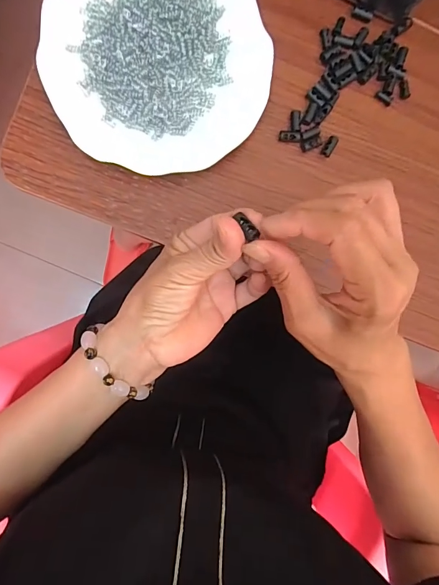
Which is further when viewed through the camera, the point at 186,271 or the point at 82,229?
the point at 82,229

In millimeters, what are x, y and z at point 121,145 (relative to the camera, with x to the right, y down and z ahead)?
(-82, -123, 309)

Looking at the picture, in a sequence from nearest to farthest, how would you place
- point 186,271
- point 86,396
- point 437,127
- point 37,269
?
point 186,271, point 86,396, point 437,127, point 37,269

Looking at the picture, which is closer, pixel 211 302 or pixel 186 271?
pixel 186 271

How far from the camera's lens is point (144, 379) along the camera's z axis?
0.875 feet

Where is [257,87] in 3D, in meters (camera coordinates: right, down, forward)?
(0.033, -0.178, 0.319)

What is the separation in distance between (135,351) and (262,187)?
0.623 ft

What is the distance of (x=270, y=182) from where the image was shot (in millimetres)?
339

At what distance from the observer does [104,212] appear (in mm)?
326

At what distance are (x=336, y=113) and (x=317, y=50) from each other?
60 millimetres

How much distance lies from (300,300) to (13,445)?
22.7 centimetres

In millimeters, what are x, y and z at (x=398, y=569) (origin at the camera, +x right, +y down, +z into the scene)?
(149, 232, 307)

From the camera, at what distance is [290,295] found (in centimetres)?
21.6

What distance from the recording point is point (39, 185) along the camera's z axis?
0.32 meters

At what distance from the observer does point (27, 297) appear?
2.777 ft

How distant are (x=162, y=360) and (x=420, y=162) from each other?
0.31 m

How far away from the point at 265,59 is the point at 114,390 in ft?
0.97

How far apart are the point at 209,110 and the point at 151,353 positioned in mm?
222

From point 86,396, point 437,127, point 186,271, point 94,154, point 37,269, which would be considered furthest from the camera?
point 37,269

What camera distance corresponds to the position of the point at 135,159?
309mm

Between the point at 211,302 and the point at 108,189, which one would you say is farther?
the point at 108,189

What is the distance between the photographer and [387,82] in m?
0.35

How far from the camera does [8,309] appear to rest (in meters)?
0.83
